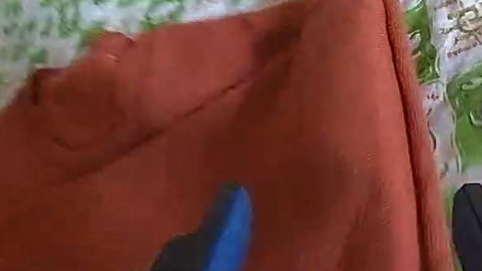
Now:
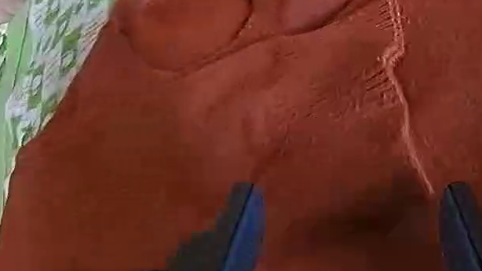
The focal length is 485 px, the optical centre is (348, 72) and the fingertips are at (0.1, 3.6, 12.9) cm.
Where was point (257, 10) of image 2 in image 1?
[122, 118]
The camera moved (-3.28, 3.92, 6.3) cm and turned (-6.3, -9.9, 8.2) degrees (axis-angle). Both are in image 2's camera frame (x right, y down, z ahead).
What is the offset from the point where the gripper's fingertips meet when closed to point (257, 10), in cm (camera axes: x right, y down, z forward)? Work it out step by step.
Same point in image 1: (122, 118)
Lens distortion: too large to triangulate
Depth by eye ≈ 21.6 cm
Right of the camera ≈ -4.2 cm
Down from the camera ≈ -2.8 cm
Offset = (right, down, depth) - fingertips = (-4.2, -2.8, 21.6) - (0.1, 3.6, 12.9) = (-4.3, -6.4, 8.7) cm
Between the fingers? no
